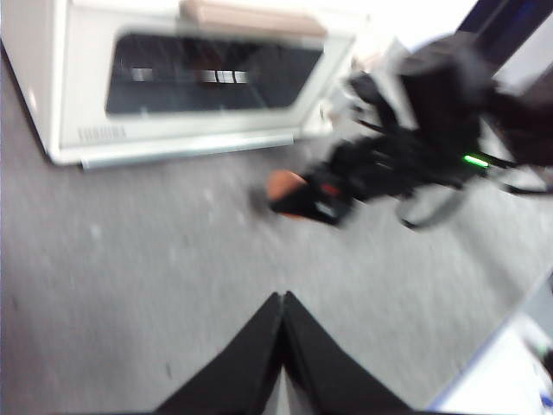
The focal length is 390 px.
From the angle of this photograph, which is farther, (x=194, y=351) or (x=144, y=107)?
(x=144, y=107)

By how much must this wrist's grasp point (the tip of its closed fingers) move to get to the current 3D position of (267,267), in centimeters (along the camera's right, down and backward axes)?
(-1.7, 3.3, -29.0)

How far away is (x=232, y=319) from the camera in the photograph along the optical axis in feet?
1.183

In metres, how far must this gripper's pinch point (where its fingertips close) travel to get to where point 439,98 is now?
0.238

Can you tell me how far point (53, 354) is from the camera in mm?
283

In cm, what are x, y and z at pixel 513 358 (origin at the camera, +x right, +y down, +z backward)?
(28.9, 18.9, -49.4)

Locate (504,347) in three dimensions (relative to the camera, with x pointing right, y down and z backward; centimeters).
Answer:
(28.0, 17.6, -49.9)

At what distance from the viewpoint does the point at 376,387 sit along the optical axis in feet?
0.229

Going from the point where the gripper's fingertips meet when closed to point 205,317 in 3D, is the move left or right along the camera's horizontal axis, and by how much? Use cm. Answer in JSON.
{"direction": "left", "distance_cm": 7.0}

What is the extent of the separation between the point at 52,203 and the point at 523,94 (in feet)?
1.308

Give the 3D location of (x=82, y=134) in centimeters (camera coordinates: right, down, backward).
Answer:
(-17.3, -6.4, -34.0)

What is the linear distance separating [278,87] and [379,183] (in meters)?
0.162

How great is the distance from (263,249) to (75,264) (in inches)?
7.07

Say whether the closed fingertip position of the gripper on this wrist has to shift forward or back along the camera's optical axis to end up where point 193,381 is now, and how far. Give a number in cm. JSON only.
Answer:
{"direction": "back", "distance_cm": 4.6}

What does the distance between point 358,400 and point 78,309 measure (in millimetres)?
301

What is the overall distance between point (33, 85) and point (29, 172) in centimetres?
8.0

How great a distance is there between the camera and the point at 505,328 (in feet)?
1.719

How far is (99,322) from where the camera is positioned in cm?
30.9

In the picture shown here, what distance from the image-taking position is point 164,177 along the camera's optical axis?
0.426m

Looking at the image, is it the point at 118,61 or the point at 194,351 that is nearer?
the point at 118,61

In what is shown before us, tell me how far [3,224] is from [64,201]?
0.165 feet

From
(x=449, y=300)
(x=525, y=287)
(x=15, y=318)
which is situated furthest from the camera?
(x=525, y=287)

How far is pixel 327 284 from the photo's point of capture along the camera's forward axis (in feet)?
1.427

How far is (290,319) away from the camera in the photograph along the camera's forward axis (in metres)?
0.100

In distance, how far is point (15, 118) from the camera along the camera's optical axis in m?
0.389

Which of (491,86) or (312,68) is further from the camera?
(312,68)

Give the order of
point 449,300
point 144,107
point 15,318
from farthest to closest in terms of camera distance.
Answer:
point 449,300 > point 144,107 > point 15,318
